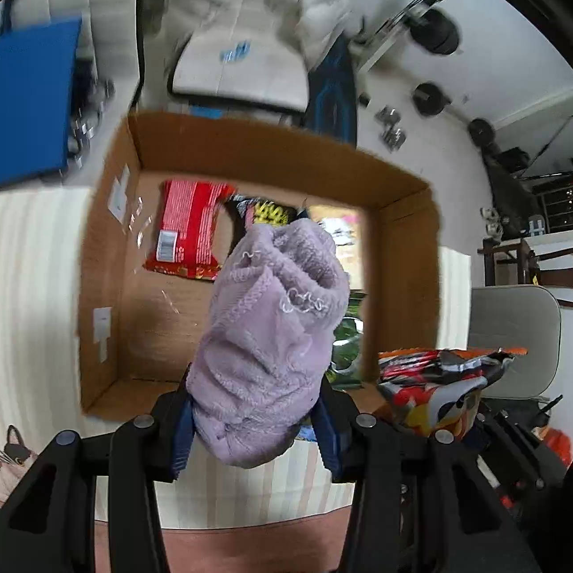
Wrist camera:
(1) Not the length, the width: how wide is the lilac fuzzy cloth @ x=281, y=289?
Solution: 4 cm
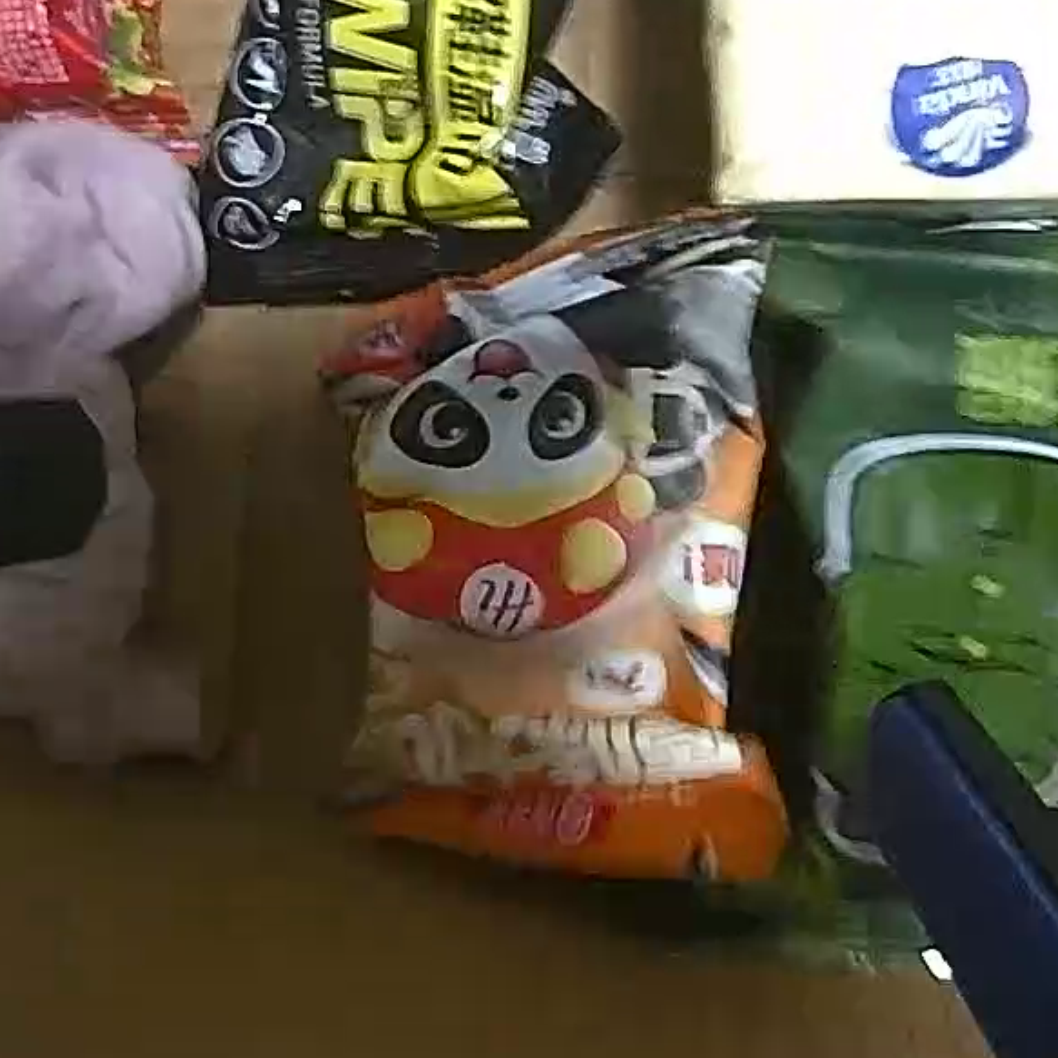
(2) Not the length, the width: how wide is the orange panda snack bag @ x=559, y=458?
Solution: 5 cm
